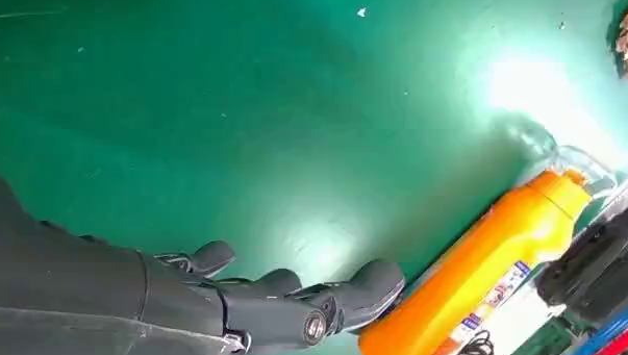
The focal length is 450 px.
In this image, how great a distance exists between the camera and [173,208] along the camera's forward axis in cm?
22.7

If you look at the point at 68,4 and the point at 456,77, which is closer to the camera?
the point at 68,4

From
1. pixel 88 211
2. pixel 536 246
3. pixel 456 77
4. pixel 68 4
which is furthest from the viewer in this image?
pixel 536 246

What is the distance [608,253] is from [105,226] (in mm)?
768

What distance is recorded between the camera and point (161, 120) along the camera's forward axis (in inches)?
7.51

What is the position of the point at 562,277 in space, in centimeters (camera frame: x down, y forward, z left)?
(16.2, 75.4, -40.1)

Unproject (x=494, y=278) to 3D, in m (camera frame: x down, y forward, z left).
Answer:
(0.091, 0.419, -0.162)

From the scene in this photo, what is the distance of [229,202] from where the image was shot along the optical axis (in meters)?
0.247

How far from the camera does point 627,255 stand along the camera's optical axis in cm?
78.9

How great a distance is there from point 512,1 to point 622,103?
0.971 ft

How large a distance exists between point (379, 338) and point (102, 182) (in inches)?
13.20

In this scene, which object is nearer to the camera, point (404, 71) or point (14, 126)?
point (14, 126)

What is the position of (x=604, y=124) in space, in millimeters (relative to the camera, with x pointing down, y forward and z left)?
(-57, 497, -310)

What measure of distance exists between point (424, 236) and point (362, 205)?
12.3 centimetres

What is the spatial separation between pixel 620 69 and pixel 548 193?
13.3 cm

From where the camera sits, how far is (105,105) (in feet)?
0.564

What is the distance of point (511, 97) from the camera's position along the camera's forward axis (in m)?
0.347

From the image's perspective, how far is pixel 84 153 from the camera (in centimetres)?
18.0

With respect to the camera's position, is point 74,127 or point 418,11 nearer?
point 74,127

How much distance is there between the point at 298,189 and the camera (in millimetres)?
276

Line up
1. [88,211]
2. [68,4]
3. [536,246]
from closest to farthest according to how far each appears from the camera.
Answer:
[68,4], [88,211], [536,246]

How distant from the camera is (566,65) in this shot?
36.2 centimetres

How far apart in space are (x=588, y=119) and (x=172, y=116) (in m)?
0.433
